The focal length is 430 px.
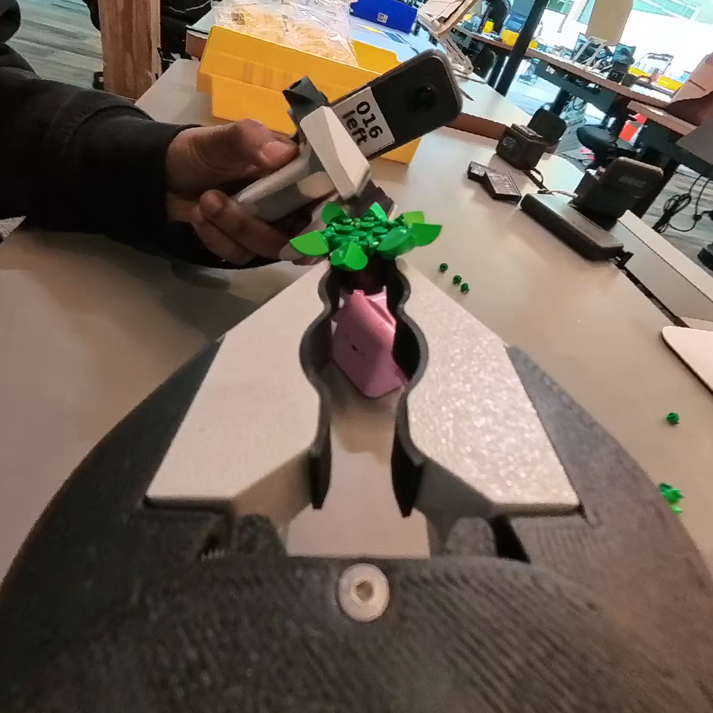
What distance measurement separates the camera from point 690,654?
5.3cm

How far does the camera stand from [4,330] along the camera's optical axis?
8.96 inches

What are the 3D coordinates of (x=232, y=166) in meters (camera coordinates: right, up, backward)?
(-0.069, 0.109, -0.227)

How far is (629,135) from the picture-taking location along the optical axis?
3.097 m

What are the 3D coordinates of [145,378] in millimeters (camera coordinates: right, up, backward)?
(-110, -8, -230)

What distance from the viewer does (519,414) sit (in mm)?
79

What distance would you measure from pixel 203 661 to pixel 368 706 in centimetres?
1.8

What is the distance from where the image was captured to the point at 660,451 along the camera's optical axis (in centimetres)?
29.5

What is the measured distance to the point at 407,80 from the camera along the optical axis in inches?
9.56

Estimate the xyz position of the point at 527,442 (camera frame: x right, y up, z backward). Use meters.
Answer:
(0.029, -0.013, -0.075)

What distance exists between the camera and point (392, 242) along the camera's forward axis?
0.120 meters

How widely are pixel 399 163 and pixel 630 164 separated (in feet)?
1.048

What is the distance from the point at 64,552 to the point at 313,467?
3.5 cm

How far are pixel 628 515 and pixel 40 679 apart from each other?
0.074 m

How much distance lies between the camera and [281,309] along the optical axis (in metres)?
0.105

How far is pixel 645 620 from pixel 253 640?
0.046 metres

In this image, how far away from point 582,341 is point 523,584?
36.0 centimetres

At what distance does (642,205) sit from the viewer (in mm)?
2184
